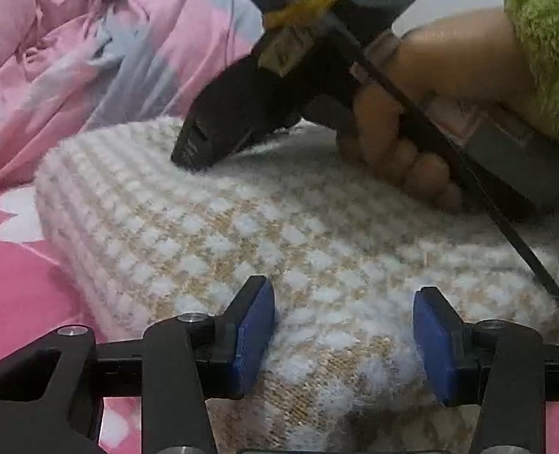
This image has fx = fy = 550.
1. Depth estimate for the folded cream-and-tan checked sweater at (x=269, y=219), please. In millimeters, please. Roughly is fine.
about 181 mm
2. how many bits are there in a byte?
eight bits
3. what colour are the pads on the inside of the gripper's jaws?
dark blue
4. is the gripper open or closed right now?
it's open, with a wide gap between the jaws.
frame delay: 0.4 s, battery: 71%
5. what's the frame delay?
the frame delay is 0.4 s.
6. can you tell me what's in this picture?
a tan-and-white checked piece of fabric lies on a pink and white surface, with black gripper jaws in front and a hand holding a dark device behind it.
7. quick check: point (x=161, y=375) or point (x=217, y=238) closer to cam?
point (x=161, y=375)
